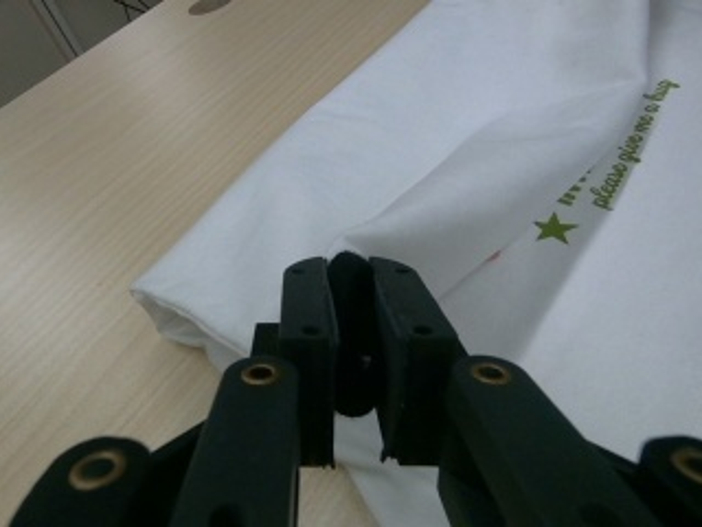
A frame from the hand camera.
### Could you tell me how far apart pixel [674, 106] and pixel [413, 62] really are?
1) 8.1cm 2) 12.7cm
2)

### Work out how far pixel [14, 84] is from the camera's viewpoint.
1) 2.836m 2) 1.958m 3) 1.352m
3)

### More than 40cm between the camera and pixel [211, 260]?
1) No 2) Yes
1)

